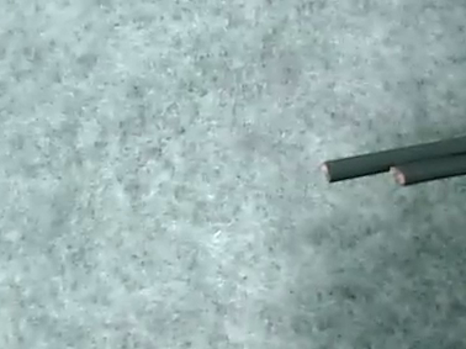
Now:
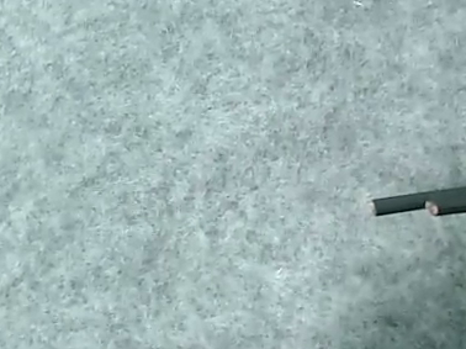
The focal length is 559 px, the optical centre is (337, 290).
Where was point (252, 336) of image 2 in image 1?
[189, 310]
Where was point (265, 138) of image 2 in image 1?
[190, 66]
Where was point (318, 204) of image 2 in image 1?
[259, 152]
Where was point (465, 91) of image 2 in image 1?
[432, 9]
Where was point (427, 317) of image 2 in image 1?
[389, 288]
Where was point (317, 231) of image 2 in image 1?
[259, 186]
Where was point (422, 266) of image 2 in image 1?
[383, 229]
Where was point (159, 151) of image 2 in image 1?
[58, 81]
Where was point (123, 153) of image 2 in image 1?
[12, 84]
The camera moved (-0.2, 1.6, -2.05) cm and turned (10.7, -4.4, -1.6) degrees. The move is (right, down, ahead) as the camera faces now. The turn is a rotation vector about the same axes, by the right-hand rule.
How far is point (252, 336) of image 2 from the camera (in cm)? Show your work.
Same point in image 1: (189, 310)
Lens distortion: small
Corrected for the turn = (189, 310) rotated by (-10.7, 4.4, 1.6) degrees = (229, 412)
Disparity in y = 412 - 336 = 76 px
Pixels from centre = 412 - 290 = 122 px
Depth = (focal length × move down - pixels from centre × move ahead) / disparity = (559 × 1.6 - 122 × (-2.05)) / 76 = (894.4 - (-250.1)) / 76 = 1144.5 / 76 = 15.1 cm
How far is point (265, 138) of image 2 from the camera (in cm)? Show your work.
Same point in image 1: (190, 66)
Lens distortion: small
Corrected for the turn = (190, 66) rotated by (-10.7, 4.4, 1.6) degrees = (246, 179)
Disparity in y = 179 - 138 = 41 px
Pixels from centre = 179 - 290 = -111 px
Depth = (focal length × move down - pixels from centre × move ahead) / disparity = (559 × 1.6 - (-111) × (-2.05)) / 41 = (894.4 - 227.55) / 41 = 666.85 / 41 = 16.3 cm
